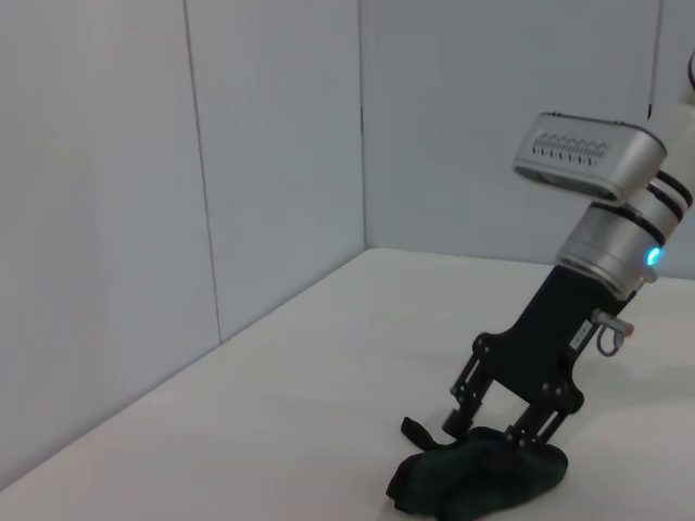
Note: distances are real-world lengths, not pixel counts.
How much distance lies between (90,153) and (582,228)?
15.24 inches

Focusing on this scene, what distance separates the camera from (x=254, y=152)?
2.447ft

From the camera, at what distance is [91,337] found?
0.571 meters

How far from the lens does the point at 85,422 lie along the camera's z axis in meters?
0.577

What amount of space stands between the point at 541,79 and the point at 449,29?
0.460 feet

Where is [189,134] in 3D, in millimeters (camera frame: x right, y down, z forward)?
(-146, -126, 643)

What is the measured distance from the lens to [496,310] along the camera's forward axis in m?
0.812

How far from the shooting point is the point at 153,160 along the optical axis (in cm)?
60.5

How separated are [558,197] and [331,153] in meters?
0.319

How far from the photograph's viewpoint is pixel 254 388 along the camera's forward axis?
2.109 feet

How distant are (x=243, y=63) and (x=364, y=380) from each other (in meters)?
0.356

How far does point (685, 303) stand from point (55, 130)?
72.7 cm

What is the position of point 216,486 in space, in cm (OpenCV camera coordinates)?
(-9.3, 16.9, 50.2)

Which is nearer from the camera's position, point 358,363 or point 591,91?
point 358,363

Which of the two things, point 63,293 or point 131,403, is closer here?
point 63,293

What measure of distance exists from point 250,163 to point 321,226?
20.0 cm

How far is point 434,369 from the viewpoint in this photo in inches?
26.43

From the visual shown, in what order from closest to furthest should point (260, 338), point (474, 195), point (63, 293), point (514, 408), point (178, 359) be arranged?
point (63, 293)
point (514, 408)
point (178, 359)
point (260, 338)
point (474, 195)

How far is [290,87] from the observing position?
79.6 cm

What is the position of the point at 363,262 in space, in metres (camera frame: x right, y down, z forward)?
(0.035, -0.002, 1.001)

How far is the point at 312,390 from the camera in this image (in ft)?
2.086

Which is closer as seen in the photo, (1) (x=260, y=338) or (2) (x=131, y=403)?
(2) (x=131, y=403)

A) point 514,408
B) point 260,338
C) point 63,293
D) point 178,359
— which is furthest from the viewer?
point 260,338
